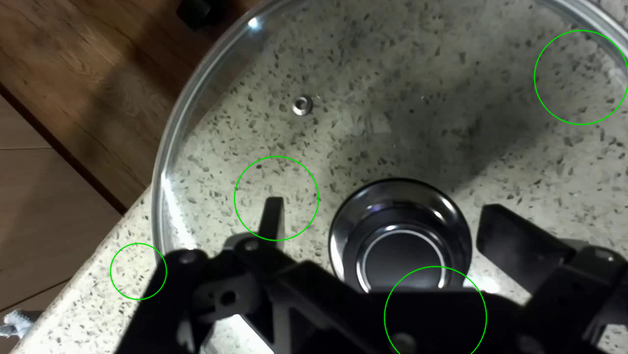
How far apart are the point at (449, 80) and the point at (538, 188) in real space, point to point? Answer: 68mm
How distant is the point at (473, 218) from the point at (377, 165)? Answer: 55mm
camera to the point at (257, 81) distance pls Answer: 192mm
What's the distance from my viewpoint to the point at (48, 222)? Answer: 864mm
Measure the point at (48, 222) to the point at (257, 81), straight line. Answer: 922mm
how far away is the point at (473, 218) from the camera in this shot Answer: 182mm
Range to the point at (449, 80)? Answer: 177mm
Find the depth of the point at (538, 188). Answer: 175mm
